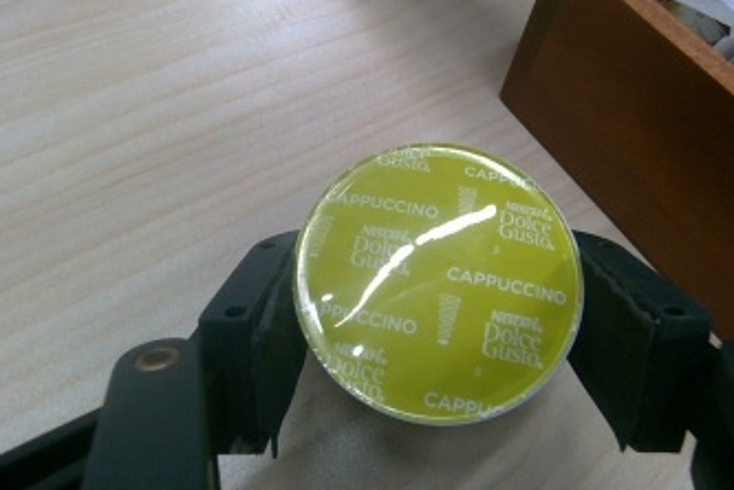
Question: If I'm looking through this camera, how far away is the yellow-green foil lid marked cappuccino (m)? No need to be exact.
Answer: Around 0.08 m.

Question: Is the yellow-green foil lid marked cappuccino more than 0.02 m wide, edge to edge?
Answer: yes

